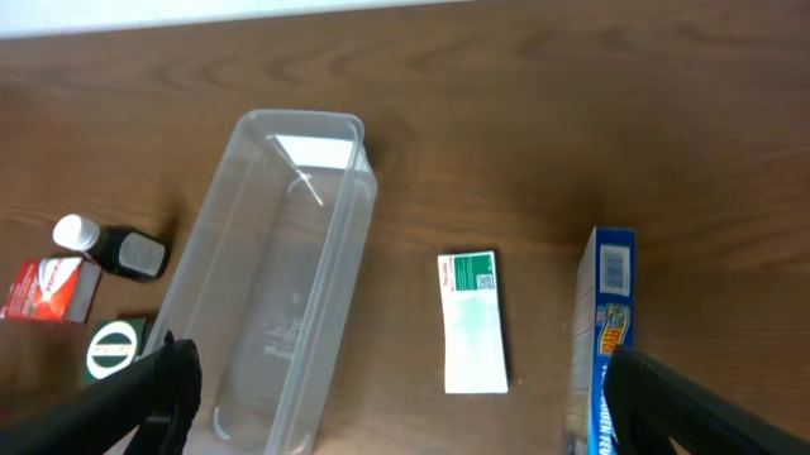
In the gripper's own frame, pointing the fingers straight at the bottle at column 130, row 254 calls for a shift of 28.2 centimetres left and 13.1 centimetres down.
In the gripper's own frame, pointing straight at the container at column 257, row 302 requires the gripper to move down.
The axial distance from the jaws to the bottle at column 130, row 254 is 29.8 centimetres.
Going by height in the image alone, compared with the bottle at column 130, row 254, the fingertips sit lower.
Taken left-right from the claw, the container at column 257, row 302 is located 15.3 centimetres left.
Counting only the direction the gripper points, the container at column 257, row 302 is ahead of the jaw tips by 28.5 centimetres.
